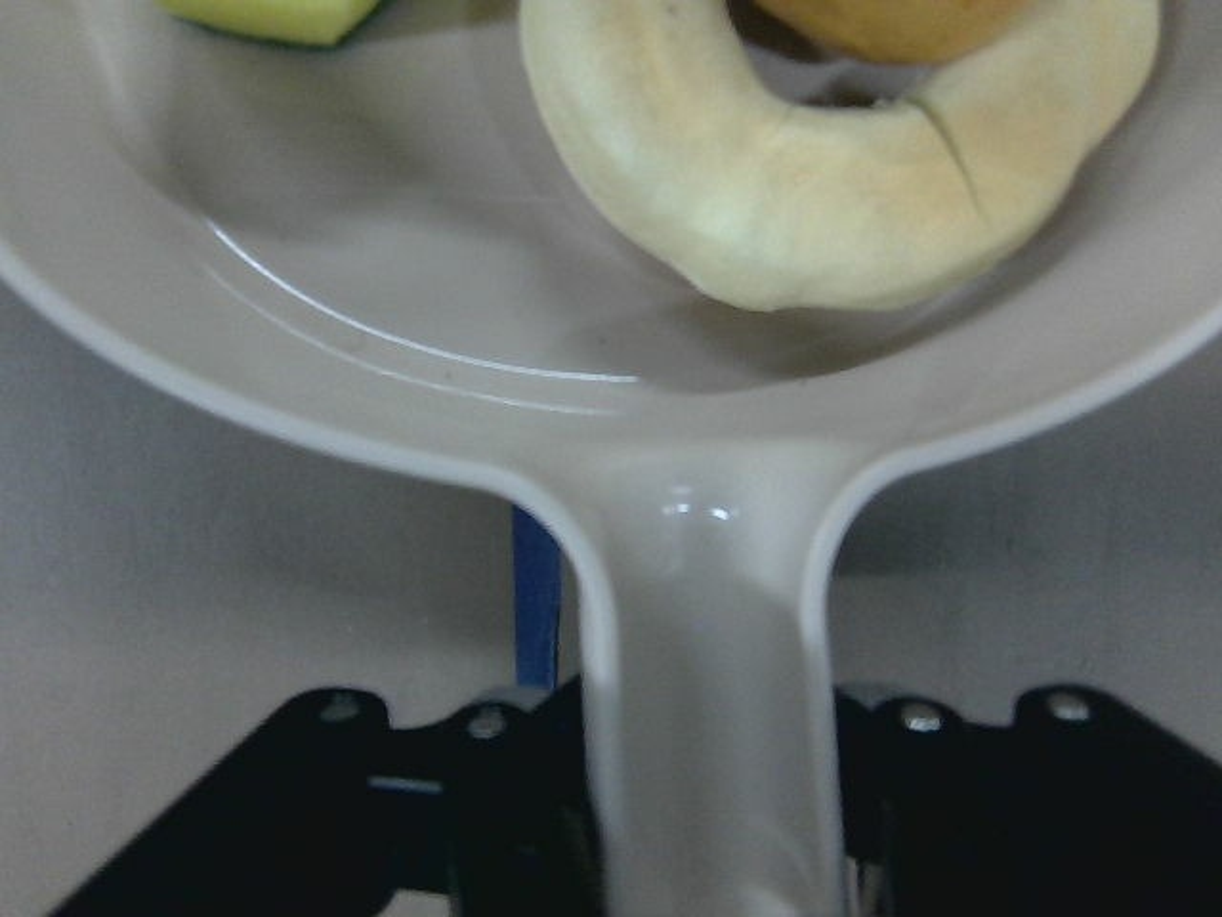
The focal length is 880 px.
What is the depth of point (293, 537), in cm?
18.1
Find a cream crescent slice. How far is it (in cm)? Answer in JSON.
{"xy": [778, 201], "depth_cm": 14.3}
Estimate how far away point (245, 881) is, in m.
0.082
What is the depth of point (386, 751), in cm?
10.1
